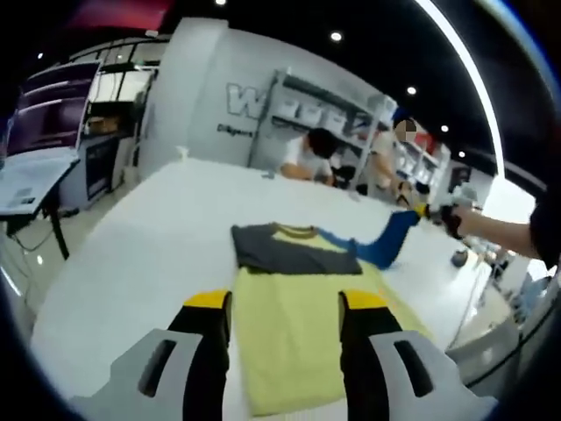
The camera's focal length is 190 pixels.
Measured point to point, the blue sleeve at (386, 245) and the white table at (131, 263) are 60.2 centimetres apart.
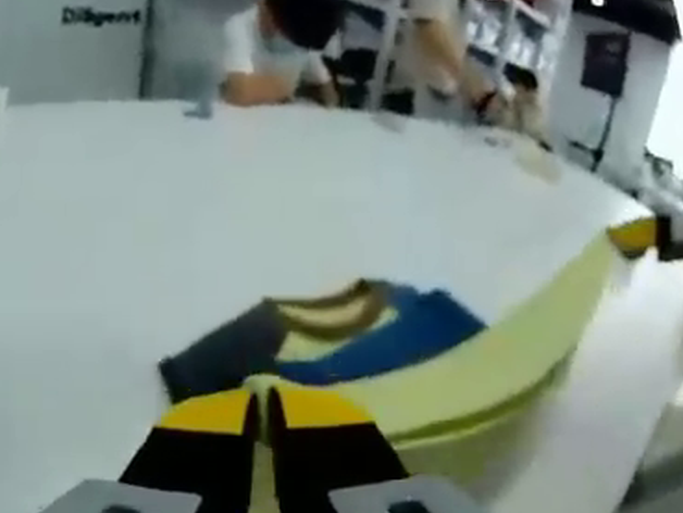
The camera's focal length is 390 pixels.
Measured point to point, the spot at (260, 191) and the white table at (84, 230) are 28.5 centimetres apart.
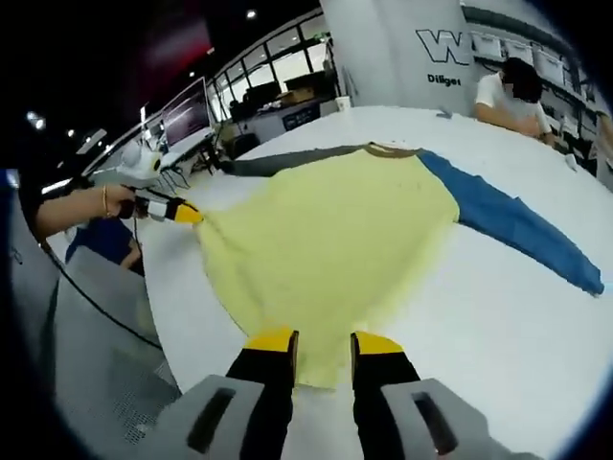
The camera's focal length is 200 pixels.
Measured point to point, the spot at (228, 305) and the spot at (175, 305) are 9.6 centimetres apart.
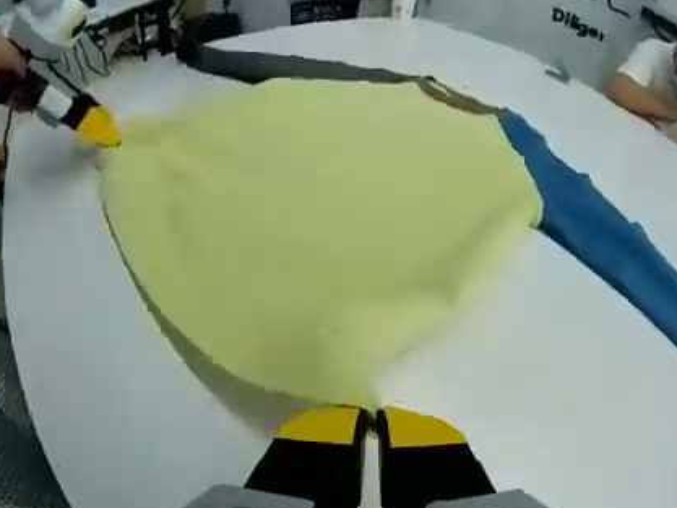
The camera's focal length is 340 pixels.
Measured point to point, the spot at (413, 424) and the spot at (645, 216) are 36.9 centimetres apart.
